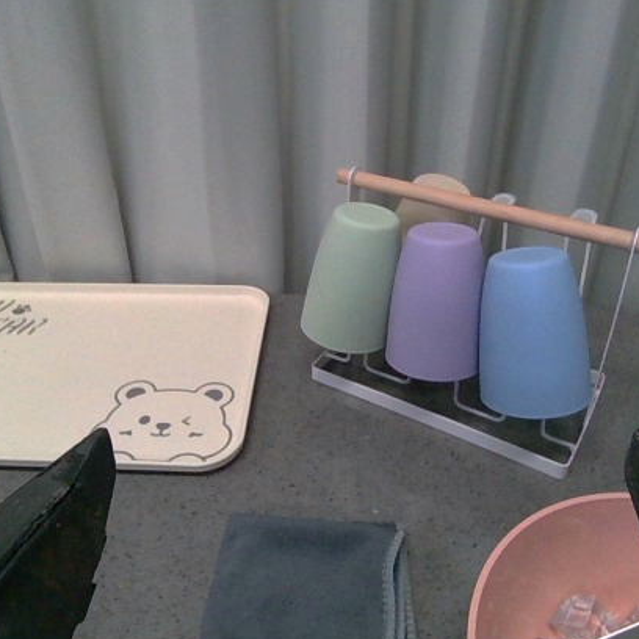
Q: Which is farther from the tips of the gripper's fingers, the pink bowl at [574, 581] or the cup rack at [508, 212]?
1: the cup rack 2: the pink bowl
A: 1: the cup rack
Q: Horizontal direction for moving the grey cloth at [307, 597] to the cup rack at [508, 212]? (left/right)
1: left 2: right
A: 2: right
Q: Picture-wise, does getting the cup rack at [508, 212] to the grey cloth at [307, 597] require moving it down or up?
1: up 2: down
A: 2: down
